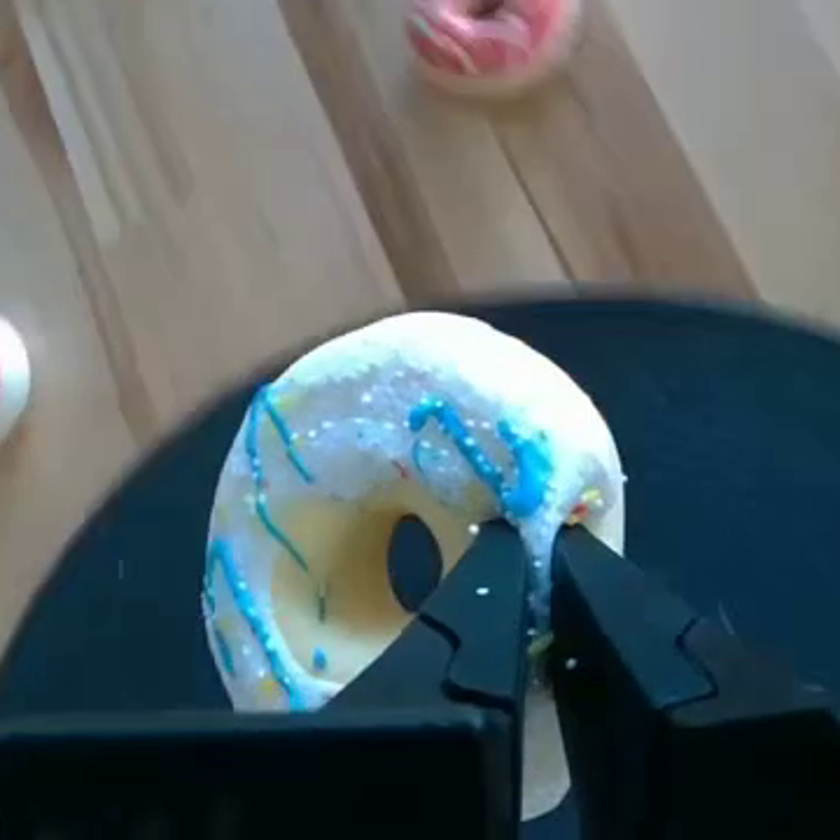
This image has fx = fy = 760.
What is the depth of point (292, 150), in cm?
24.0
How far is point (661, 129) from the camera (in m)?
0.210
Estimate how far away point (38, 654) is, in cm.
24.5
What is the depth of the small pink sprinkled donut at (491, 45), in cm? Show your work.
Actual size ~ 4.5 cm
Opposite edges: (414, 49), (570, 49)
Apparent size = 570 - 414 = 156 px
Depth = focal length * actual size / apparent size = 760 * 4.5 / 156 = 21.9 cm
